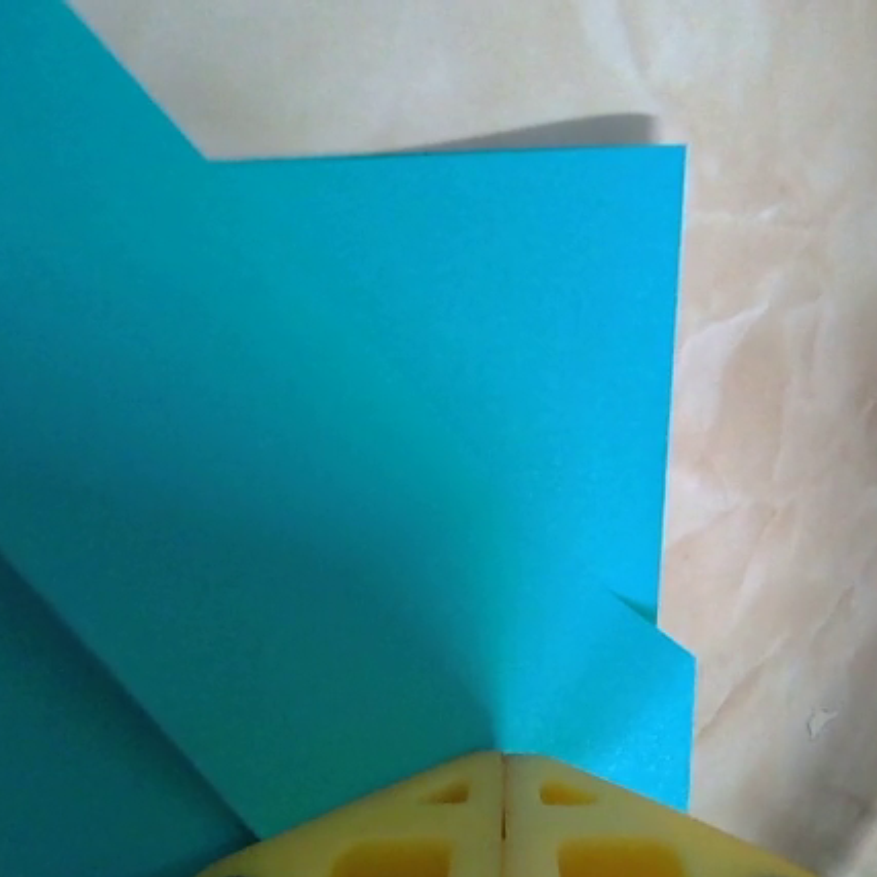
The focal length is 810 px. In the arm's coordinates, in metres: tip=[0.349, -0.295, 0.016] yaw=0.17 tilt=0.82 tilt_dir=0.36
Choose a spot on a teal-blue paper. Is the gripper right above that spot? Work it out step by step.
Teal-blue paper: at (173, 368)
Going straight down, the gripper lands at: (494, 789)
Offset right in the image ≈ -0.032 m
Offset up in the image ≈ 0.053 m
Image right, in the arm's axes = (cos(yaw), sin(yaw)) = (cos(0.17), sin(0.17)) = (0.986, 0.169)
Image up, in the arm's axes = (-sin(yaw), cos(yaw)) = (-0.169, 0.986)
Move = offset right × image right + offset up × image up = -0.032 × (0.986, 0.169) + 0.053 × (-0.169, 0.986) = (-0.041, 0.047) m
Goal = tip + move = (0.349, -0.295) + (-0.041, 0.047) = (0.308, -0.248) m
Distance to move = √((-0.041)² + 0.047²) = 0.062 m
Lined up (within 0.02 m)? 0.062 ≥ 0.02, so no
